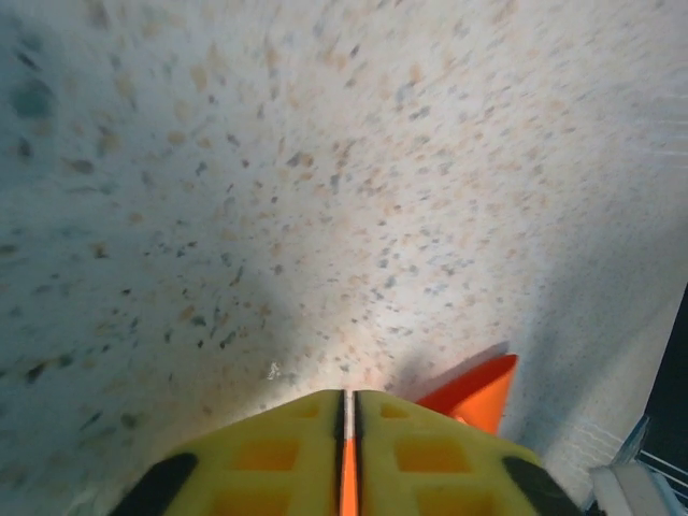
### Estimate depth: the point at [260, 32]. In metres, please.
0.072 metres

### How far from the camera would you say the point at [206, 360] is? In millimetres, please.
83 millimetres

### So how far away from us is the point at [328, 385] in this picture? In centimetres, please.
11.0 centimetres

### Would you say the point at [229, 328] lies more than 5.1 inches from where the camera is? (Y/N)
N

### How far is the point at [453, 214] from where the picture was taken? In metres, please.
0.127 metres

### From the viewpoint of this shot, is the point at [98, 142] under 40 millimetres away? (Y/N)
N

